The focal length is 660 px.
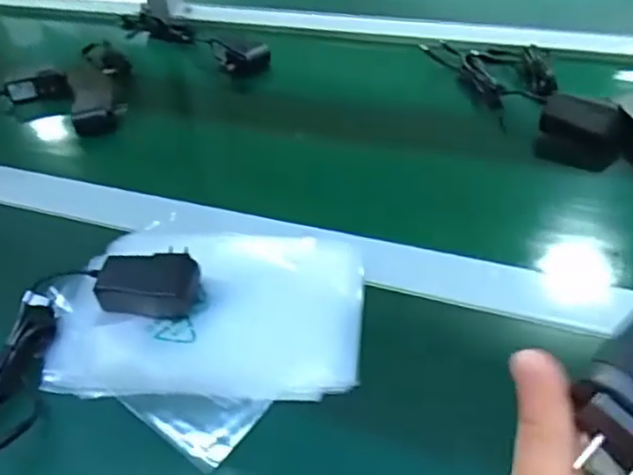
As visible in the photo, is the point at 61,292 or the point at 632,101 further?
the point at 632,101

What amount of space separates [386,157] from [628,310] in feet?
1.263

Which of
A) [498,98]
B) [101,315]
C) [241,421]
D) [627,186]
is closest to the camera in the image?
[241,421]

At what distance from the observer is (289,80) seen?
0.863 metres

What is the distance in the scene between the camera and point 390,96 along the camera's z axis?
2.860 ft

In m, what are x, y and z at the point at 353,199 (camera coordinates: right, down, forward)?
(0.047, -0.048, 0.840)

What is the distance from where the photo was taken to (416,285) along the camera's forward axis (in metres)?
0.529

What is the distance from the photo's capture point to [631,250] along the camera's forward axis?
135.2 cm

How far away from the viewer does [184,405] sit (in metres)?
0.427

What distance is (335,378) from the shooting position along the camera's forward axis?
17.35 inches

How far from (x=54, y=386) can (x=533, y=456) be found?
357mm

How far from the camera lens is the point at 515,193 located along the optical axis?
88.8 cm

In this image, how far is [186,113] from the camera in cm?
107.6

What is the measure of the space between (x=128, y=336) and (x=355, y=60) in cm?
52.2

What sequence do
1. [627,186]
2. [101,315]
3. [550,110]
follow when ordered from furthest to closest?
[627,186] → [550,110] → [101,315]

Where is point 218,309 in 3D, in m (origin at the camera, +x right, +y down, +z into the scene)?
(-0.074, 0.054, 0.499)

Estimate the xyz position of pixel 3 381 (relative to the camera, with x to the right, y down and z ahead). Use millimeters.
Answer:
(-215, 99, 457)

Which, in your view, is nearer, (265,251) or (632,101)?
(265,251)

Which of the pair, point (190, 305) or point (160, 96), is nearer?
point (190, 305)

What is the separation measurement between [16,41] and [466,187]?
975 mm

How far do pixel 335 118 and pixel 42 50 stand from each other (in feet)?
2.492

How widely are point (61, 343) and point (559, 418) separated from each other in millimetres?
381

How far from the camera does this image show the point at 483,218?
888 mm
